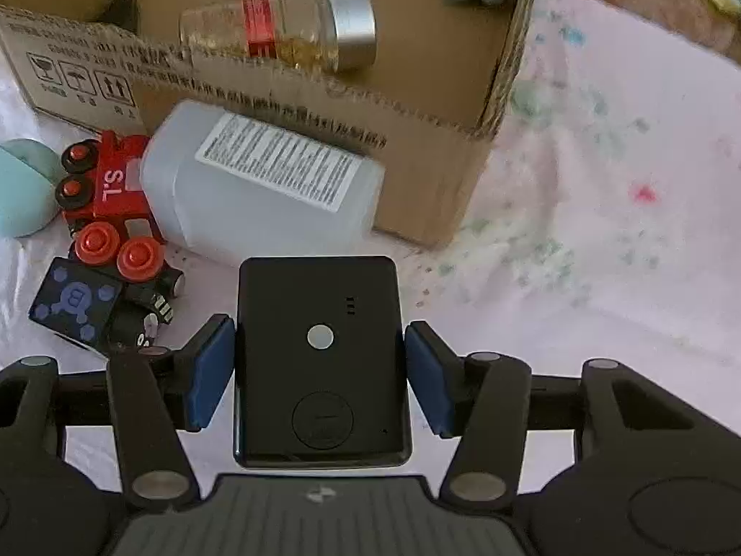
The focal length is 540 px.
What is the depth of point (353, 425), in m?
0.12
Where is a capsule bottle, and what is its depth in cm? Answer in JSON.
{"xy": [282, 28], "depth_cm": 23.7}
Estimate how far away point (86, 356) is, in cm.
20.5
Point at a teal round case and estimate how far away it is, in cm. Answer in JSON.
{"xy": [14, 194], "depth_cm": 22.6}
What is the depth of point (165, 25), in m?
0.29
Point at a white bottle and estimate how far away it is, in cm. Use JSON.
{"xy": [260, 186], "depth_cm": 18.0}
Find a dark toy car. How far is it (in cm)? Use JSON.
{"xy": [100, 296], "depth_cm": 19.2}
